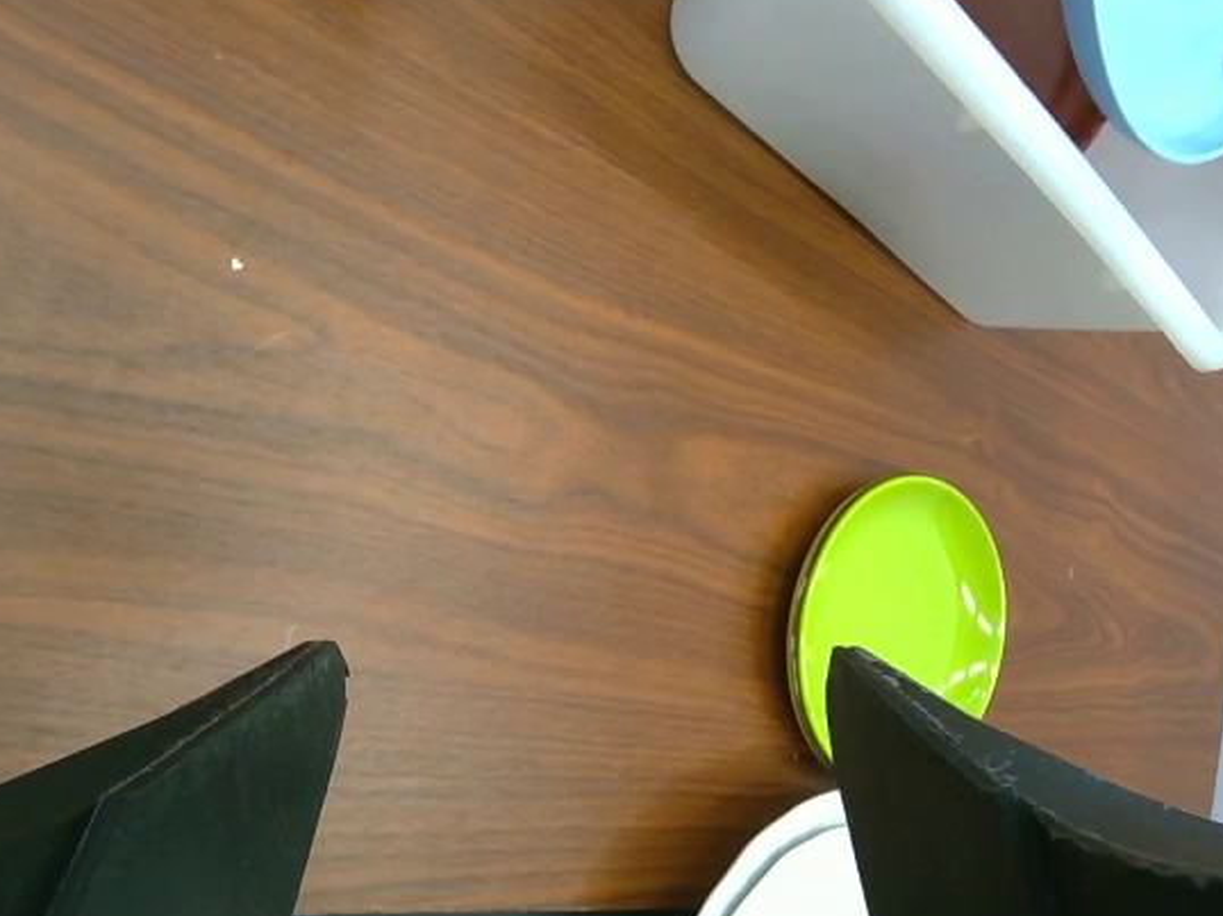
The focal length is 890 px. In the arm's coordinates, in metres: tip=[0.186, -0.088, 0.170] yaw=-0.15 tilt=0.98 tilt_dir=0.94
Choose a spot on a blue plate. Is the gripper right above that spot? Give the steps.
Blue plate: pixel (1155, 35)
Spot straight below the gripper: (308, 592)
Gap right in the image ≈ 0.279 m
Gap up in the image ≈ 0.208 m
Image right, in the arm's axes = (cos(yaw), sin(yaw)) = (cos(-0.15), sin(-0.15)) = (0.989, -0.149)
Image up, in the arm's axes = (-sin(yaw), cos(yaw)) = (0.149, 0.989)
Move = gap right * image right + gap up * image up = 0.279 * (0.989, -0.149) + 0.208 * (0.149, 0.989) = (0.307, 0.164) m
Goal = tip + move = (0.186, -0.088) + (0.307, 0.164) = (0.493, 0.076) m
Length of the move = sqrt(0.307^2 + 0.164^2) = 0.348 m
Lined up (within 0.02 m)? 0.348 >= 0.02, so no
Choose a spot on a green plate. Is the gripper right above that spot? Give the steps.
Green plate: pixel (903, 564)
Spot straight below the gripper: (308, 592)
Gap right in the image ≈ 0.290 m
Gap up in the image ≈ -0.001 m
Image right, in the arm's axes = (cos(yaw), sin(yaw)) = (cos(-0.15), sin(-0.15)) = (0.989, -0.149)
Image up, in the arm's axes = (-sin(yaw), cos(yaw)) = (0.149, 0.989)
Move = gap right * image right + gap up * image up = 0.290 * (0.989, -0.149) + (-0.001) * (0.149, 0.989) = (0.287, -0.044) m
Goal = tip + move = (0.186, -0.088) + (0.287, -0.044) = (0.473, -0.132) m
Length of the move = sqrt(0.287^2 + (-0.044)^2) = 0.290 m
Lined up (within 0.02 m)? 0.290 >= 0.02, so no
